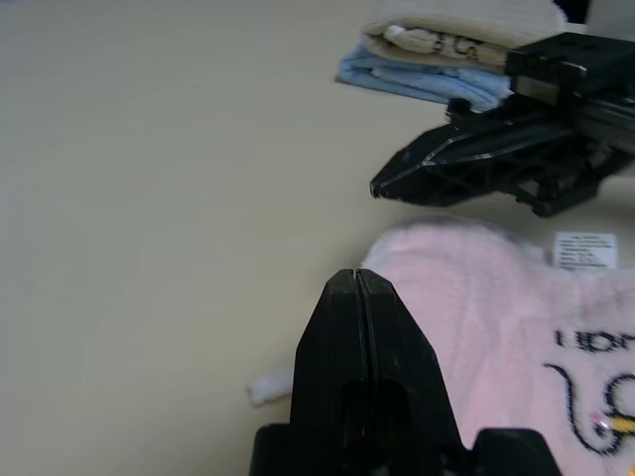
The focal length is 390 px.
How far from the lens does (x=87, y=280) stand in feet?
0.77

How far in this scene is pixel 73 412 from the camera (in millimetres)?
178

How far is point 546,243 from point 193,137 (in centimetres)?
29.3

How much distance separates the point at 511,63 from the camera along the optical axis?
0.17 metres

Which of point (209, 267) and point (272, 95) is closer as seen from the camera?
point (209, 267)

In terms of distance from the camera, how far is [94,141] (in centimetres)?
35.0

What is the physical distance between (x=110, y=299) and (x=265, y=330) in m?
0.09

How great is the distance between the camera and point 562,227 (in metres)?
0.26

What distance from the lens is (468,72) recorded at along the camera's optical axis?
370 millimetres

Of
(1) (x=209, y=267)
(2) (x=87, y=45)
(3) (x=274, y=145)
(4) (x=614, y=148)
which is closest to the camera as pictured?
(4) (x=614, y=148)

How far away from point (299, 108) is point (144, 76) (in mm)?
202

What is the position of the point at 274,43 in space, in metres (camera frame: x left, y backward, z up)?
(0.058, -0.527, 0.268)

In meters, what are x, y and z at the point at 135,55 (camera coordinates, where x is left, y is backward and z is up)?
(0.234, -0.502, 0.241)

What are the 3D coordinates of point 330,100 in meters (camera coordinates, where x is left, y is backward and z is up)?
(-0.014, -0.401, 0.144)

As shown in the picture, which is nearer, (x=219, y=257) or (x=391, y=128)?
(x=219, y=257)

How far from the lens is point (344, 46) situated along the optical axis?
0.52 metres

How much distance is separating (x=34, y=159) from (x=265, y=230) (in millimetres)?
224

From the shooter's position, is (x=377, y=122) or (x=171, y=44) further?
(x=171, y=44)

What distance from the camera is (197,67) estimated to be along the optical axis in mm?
468

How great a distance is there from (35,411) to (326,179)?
8.76 inches

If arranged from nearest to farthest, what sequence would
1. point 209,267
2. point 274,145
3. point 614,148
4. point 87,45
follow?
1. point 614,148
2. point 209,267
3. point 274,145
4. point 87,45

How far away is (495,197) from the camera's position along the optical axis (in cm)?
28.6

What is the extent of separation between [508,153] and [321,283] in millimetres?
120
